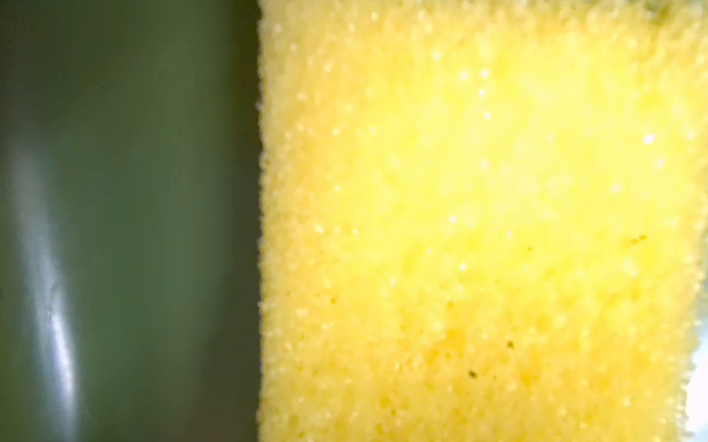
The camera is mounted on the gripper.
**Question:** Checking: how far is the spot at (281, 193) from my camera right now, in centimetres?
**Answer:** The spot at (281, 193) sits about 8.3 centimetres away.

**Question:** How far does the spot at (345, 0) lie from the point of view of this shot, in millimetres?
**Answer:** 82 millimetres or so.

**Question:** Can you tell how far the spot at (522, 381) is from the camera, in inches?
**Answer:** The depth is 2.9 inches.

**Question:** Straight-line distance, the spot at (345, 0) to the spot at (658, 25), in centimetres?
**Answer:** About 4.4 centimetres apart.

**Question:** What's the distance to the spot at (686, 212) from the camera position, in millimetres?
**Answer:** Approximately 74 millimetres.

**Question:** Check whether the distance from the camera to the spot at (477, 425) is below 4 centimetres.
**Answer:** no

